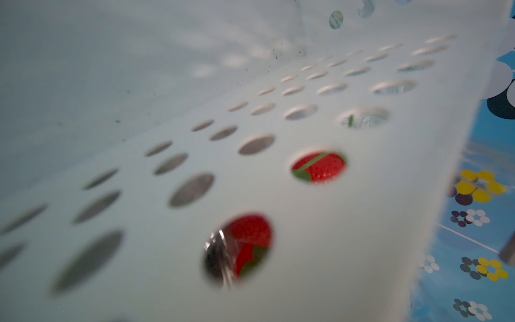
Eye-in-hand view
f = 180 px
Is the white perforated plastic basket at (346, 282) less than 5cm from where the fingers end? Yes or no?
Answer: no
